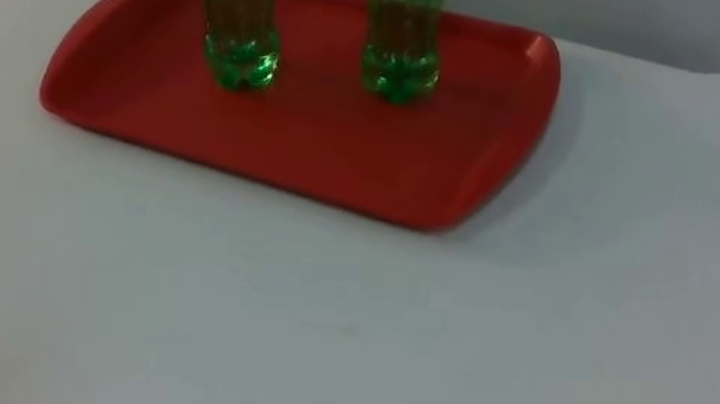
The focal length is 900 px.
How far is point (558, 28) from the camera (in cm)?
78.4
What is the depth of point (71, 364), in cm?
53.0
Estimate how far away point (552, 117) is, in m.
0.68
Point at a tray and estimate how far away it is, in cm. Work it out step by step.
Pixel: (317, 136)
Edge pixels: (64, 37), (534, 143)
Span in pixels = √((534 - 64)² + (143 - 37)²) = 482 px
Real span ≈ 38.1 cm
Distance from the camera = focal length · real span / span in pixels = 900 · 38.1 / 482 = 71.1 cm
